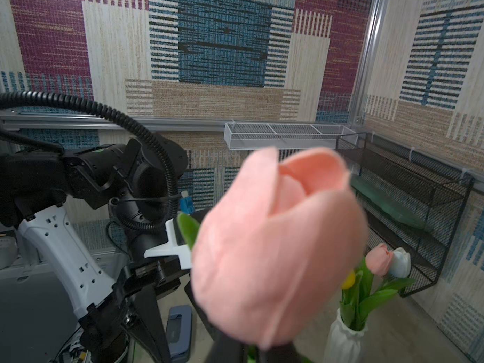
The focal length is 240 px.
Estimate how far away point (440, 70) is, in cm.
60.0
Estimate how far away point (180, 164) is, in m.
0.307
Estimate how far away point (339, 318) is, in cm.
41.0
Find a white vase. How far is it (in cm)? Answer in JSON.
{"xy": [345, 344], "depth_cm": 40.2}
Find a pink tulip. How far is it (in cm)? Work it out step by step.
Position in the image: (378, 259)
Opposite edges: (370, 270), (389, 251)
Span in pixels = √((389 - 370)² + (270 - 251)²) = 27 px
Physical span ≈ 3.9 cm
Distance from the camera = focal length · physical span / span in pixels = 240 · 3.9 / 27 = 34.7 cm
